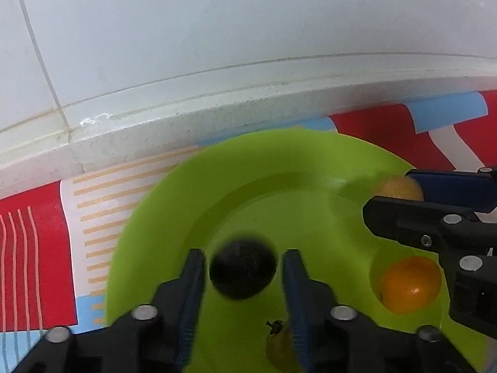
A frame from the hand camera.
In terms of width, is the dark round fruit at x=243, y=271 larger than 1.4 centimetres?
Yes.
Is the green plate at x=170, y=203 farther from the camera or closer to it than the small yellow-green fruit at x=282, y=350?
Farther.
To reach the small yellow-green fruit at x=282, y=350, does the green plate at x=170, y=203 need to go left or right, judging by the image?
Right.
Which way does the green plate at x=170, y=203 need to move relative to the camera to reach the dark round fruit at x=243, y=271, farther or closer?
Closer.
